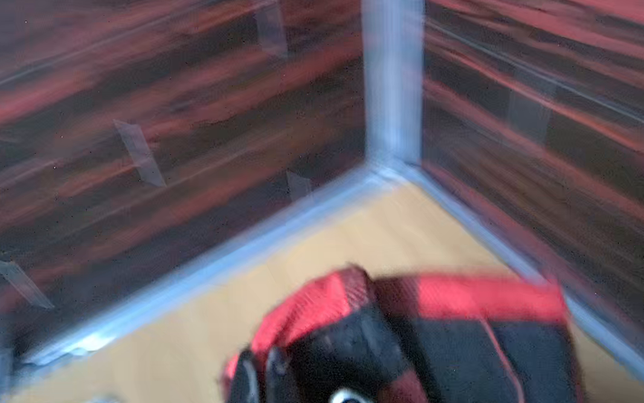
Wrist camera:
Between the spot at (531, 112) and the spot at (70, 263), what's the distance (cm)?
63.7 cm
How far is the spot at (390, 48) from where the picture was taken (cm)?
62.9 cm
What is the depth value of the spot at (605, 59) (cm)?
39.5 cm
